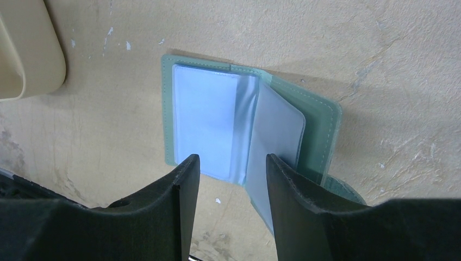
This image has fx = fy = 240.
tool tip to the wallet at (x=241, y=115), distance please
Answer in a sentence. The gap is 1.9 in.
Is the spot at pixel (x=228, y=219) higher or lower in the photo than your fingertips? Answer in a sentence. In the photo, the spot at pixel (x=228, y=219) appears lower than the fingertips.
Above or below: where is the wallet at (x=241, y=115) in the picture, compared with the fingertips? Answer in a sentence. The wallet at (x=241, y=115) appears above the fingertips in the picture.
